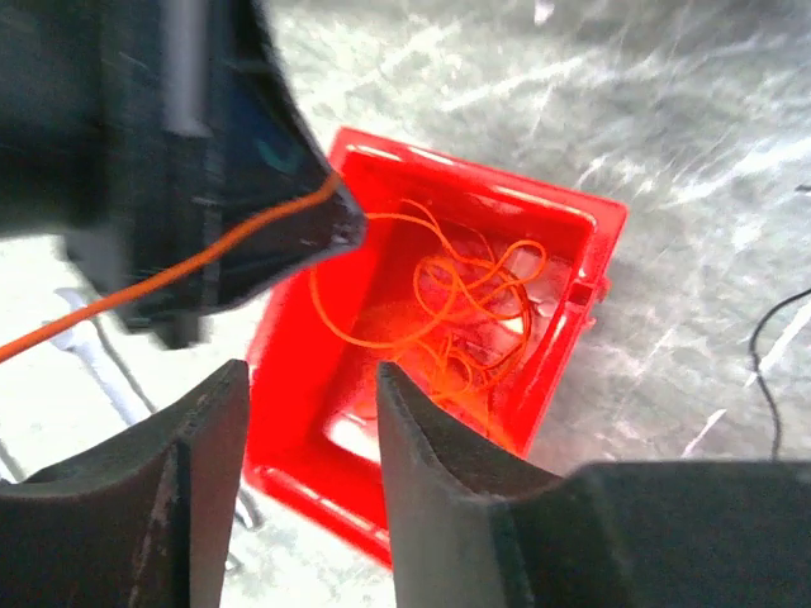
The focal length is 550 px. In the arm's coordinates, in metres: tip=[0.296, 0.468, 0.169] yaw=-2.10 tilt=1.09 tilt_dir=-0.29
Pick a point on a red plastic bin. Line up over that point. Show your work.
Red plastic bin: at (311, 443)
Spot straight below the gripper: (440, 382)
Offset right in the image ≈ -0.070 m
Offset up in the image ≈ -0.033 m
Image right, in the arm's axes = (cos(yaw), sin(yaw)) = (cos(-2.10), sin(-2.10)) = (-0.505, -0.863)
Image up, in the arm's axes = (-sin(yaw), cos(yaw)) = (0.863, -0.505)
Move = offset right · image right + offset up · image up = -0.070 · (-0.505, -0.863) + (-0.033) · (0.863, -0.505) = (0.007, 0.077) m
Target = tip + move = (0.296, 0.468) + (0.007, 0.077) = (0.303, 0.545) m
Distance to move = √(0.007² + 0.077²) = 0.077 m
Lined up to begin with (within 0.02 m)? 0.077 ≥ 0.02, so no
